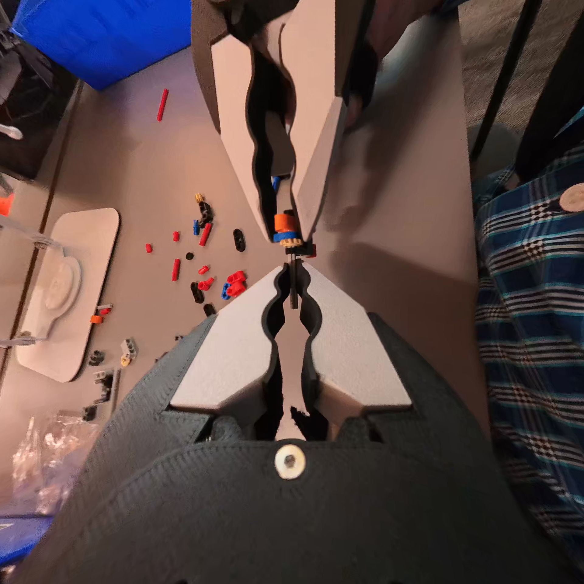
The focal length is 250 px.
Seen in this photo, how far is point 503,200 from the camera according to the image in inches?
4.58

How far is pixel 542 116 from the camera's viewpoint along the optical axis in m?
0.098

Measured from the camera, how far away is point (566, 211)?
0.305 ft

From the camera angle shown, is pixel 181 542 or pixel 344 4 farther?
pixel 344 4

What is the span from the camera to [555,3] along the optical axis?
0.834 meters

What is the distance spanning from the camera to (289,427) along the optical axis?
176mm

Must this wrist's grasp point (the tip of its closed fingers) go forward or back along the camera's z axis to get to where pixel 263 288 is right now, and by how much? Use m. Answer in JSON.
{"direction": "back", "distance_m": 0.042}

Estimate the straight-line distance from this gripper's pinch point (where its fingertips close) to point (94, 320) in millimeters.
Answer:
271

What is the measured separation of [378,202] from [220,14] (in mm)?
136

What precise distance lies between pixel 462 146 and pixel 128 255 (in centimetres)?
34.5

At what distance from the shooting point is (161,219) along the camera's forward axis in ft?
0.932

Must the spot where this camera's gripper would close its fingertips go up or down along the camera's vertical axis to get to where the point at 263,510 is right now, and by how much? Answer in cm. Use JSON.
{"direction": "down", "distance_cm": 5.4}

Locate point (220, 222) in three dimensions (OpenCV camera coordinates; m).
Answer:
(-0.072, -0.069, 0.245)

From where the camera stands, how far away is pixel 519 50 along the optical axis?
0.546m

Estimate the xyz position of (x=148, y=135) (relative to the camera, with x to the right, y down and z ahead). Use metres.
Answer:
(-0.195, -0.212, 0.332)

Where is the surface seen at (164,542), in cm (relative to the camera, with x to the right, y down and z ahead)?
(-2.1, 4.0, 4.0)

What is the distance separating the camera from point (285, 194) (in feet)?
0.720

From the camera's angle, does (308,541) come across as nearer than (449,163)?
Yes

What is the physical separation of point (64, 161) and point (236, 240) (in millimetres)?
436

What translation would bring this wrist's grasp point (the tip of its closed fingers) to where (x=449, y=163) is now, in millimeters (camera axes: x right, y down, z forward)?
(108, -73, 16)

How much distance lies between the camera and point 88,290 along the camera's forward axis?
12.20 inches

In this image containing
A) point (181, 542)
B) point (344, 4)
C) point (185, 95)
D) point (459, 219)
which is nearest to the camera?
point (181, 542)

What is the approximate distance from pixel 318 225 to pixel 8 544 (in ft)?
1.182

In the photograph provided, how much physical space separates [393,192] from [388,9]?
96 mm

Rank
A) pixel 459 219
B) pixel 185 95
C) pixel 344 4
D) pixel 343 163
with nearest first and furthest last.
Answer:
1. pixel 344 4
2. pixel 459 219
3. pixel 343 163
4. pixel 185 95

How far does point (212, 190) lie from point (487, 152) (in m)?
0.980
